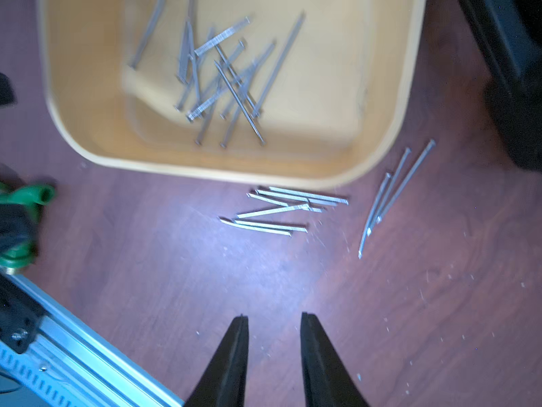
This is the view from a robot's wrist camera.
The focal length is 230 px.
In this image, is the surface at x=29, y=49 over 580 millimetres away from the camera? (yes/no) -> no
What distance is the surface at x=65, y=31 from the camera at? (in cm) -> 18.0 centimetres
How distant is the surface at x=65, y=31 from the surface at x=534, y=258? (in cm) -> 42.0 centimetres
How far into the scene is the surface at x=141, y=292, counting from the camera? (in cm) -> 26.8 centimetres
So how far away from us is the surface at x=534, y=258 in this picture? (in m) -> 0.189 metres
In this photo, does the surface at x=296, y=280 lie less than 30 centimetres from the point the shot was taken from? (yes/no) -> yes
